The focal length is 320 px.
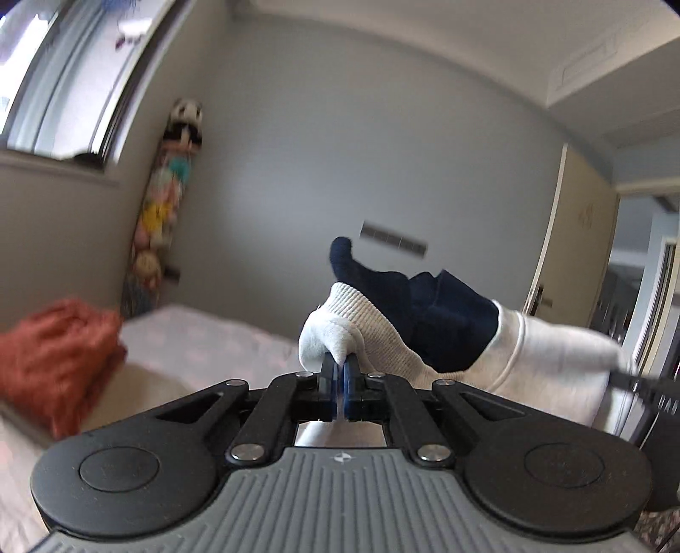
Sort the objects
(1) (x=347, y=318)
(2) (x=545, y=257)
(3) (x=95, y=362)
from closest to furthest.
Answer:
(1) (x=347, y=318), (3) (x=95, y=362), (2) (x=545, y=257)

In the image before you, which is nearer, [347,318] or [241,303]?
[347,318]

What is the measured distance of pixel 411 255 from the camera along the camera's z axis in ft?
6.407

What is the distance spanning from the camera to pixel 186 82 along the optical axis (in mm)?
1720

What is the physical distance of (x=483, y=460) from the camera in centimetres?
5.5

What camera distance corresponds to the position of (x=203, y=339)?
37.76 inches

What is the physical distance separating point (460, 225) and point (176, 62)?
218.8 centimetres

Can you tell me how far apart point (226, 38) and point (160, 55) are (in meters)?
0.703

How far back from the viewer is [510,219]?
188.1 centimetres

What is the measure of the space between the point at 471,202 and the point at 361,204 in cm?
72.2

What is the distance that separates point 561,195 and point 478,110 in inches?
32.56

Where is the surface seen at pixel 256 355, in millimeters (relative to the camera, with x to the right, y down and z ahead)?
(-276, 244, 993)

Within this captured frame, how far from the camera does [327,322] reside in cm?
14.0

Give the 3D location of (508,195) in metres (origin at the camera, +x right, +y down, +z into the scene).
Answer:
(1.137, -0.581, 1.872)

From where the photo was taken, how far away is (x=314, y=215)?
1944 mm

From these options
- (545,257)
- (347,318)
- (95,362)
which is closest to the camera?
(347,318)

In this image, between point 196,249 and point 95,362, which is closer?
point 95,362

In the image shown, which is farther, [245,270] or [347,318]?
[245,270]

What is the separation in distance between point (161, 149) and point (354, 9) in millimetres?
1722

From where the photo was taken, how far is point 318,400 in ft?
0.327

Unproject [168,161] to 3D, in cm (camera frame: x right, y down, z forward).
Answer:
(-109.8, -76.2, 169.3)

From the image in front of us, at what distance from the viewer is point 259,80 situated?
1.825 metres

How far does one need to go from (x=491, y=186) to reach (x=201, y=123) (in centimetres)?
202.9
